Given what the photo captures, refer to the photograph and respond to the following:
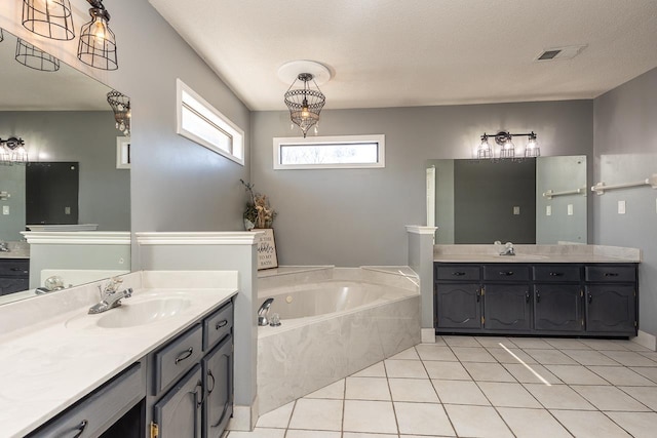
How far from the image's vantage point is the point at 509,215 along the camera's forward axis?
150 inches

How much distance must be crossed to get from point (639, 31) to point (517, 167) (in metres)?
1.64

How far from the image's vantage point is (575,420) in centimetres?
198

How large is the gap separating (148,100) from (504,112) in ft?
12.1

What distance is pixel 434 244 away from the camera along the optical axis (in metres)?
3.85

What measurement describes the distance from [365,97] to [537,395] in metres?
3.08

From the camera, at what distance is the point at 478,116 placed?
3.85m

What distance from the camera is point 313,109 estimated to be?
3082 millimetres

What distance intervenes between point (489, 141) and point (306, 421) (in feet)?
11.4

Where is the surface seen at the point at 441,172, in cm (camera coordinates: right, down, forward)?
(136, -55, 389)

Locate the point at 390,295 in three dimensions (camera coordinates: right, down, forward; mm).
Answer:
(613, 760, 3217)

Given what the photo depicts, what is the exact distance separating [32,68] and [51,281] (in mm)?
871

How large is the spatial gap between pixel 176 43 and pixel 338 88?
1.57 meters

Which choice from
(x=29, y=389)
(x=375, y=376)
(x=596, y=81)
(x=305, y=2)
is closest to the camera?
(x=29, y=389)

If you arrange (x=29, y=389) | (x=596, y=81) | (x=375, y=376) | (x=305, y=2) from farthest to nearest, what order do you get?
1. (x=596, y=81)
2. (x=375, y=376)
3. (x=305, y=2)
4. (x=29, y=389)

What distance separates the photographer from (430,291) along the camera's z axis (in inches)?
131

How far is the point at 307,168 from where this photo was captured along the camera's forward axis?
157 inches

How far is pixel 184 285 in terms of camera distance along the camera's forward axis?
74.9 inches

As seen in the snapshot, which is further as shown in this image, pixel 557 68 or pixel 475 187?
pixel 475 187

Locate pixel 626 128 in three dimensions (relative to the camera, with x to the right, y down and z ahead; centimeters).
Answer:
(300, -91, 327)

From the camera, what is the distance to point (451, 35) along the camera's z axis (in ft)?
7.85

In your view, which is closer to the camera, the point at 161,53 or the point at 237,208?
the point at 161,53

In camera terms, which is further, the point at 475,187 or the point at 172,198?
the point at 475,187
